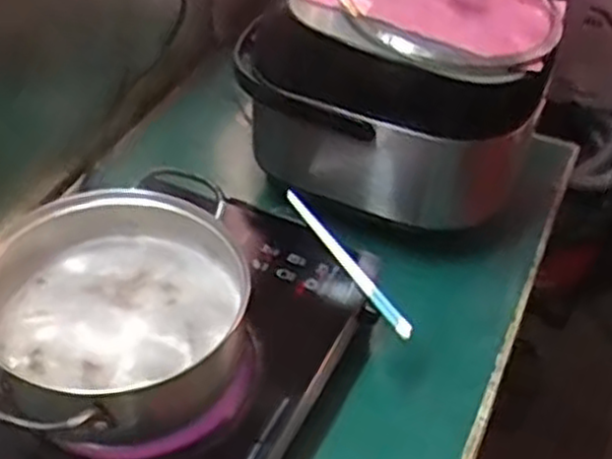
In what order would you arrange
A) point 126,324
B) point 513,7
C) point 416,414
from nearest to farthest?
point 126,324 < point 416,414 < point 513,7

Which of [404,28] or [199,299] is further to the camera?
[404,28]

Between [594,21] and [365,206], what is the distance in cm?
133.7

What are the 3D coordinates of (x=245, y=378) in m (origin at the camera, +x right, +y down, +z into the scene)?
(-0.056, 0.139, 0.707)

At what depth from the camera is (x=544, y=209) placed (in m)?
1.052

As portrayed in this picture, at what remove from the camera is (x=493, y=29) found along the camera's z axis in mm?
955

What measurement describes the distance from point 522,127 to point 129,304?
481 millimetres

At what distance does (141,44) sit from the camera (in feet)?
3.807

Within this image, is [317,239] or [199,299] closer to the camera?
[199,299]

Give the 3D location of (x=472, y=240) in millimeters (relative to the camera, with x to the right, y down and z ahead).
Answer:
(201, 15, 934)

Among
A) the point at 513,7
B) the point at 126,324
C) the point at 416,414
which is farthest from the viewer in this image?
the point at 513,7

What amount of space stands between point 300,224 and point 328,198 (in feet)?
0.229

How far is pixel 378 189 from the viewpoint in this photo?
937 millimetres

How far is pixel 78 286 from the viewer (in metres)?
0.701

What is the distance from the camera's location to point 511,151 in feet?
2.988

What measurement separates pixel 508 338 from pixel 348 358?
187 mm

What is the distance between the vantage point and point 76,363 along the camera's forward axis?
2.082 feet

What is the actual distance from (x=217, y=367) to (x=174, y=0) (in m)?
0.667

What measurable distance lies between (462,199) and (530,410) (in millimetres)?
1175

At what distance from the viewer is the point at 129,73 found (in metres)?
1.161

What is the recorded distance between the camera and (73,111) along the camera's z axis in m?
1.106

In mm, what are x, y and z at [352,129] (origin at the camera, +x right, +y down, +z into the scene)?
(51, -109, 872)
